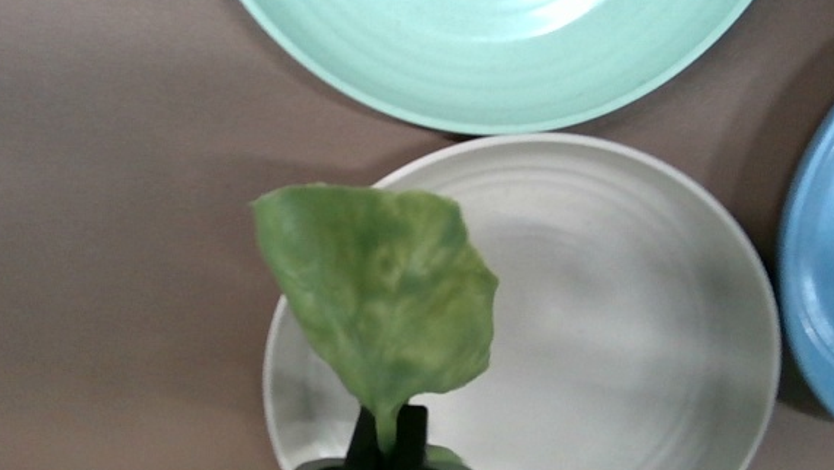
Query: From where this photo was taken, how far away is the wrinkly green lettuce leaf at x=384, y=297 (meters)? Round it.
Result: ~0.14 meters
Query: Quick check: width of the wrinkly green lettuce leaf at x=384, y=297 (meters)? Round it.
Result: ~0.05 meters
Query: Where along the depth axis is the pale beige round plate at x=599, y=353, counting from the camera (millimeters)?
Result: ~232 millimeters
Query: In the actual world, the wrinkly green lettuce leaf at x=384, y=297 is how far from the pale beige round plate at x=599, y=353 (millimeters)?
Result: ~127 millimeters
